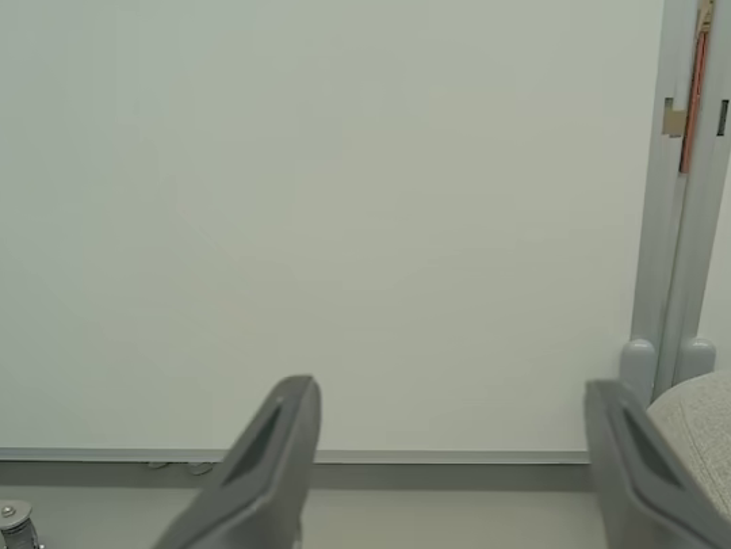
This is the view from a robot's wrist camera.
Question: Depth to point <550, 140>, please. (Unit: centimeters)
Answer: Approximately 68.5 centimeters

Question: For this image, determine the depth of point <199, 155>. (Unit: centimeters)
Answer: Approximately 74.4 centimeters

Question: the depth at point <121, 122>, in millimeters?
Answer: Approximately 744 millimeters

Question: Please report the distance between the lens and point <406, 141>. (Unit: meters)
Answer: Approximately 0.706 meters

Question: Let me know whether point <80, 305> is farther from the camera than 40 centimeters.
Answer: Yes

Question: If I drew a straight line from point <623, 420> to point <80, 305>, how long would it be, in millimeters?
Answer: Approximately 827 millimeters

